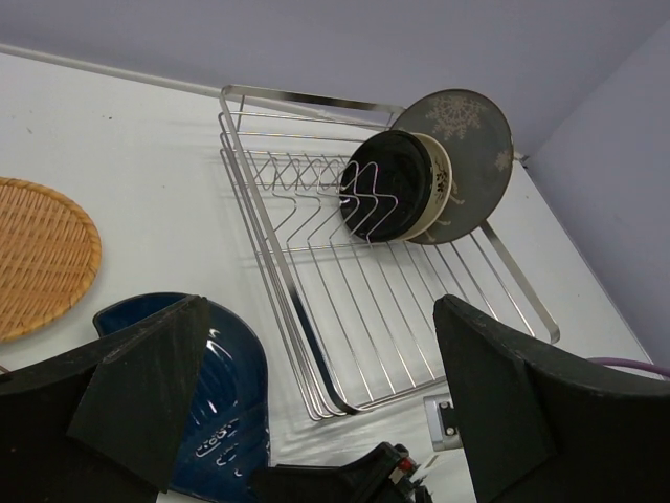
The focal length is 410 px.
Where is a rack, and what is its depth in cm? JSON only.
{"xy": [352, 299], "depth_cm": 51.7}
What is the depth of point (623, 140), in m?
0.819
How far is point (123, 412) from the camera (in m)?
0.090
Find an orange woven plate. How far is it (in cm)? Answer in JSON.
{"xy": [49, 240], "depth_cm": 39.4}
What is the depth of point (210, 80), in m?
0.650
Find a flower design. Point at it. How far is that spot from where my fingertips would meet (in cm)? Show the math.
Where the fingertips would meet: at (322, 302), depth ≈ 14.9 cm
Flower design: at (454, 114), depth ≈ 54.7 cm
Forward = object depth - fingertip depth = 54.7 - 14.9 = 39.8 cm
Right of the fingertips ≈ 16.2 cm
Down from the fingertips ≈ -20.7 cm
Straight-line distance = sqrt(forward^2 + right^2 + down^2) = sqrt(39.8^2 + 16.2^2 + (-20.7)^2) = 47.7 cm
